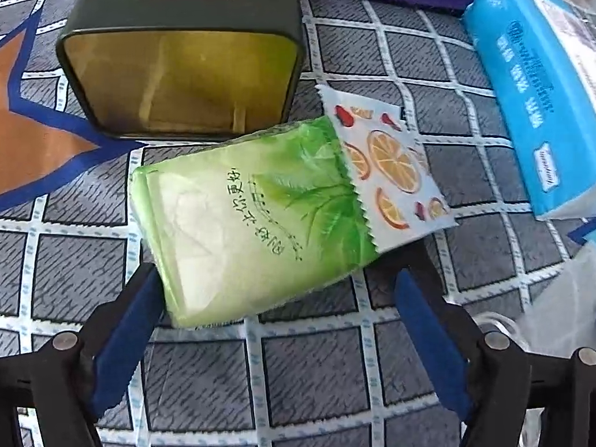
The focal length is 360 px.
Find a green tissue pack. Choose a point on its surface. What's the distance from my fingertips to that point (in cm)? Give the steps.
Where the fingertips would meet: at (280, 268), depth ≈ 13.1 cm
Green tissue pack: at (252, 219), depth ≈ 10.9 cm
Ahead = object depth - fingertip depth = 10.9 - 13.1 = -2.2 cm
Right of the fingertips ≈ -0.8 cm
Down from the fingertips ≈ -2.1 cm
Total distance = √(ahead² + right² + down²) = √((-2.2)² + (-0.8)² + (-2.1)²) = 3.1 cm
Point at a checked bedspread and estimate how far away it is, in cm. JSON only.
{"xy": [229, 380], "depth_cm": 10.6}
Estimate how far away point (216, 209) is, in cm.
10.8
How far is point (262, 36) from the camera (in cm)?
9.6
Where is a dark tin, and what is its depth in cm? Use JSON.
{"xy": [183, 17], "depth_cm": 9.2}
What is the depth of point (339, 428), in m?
0.104
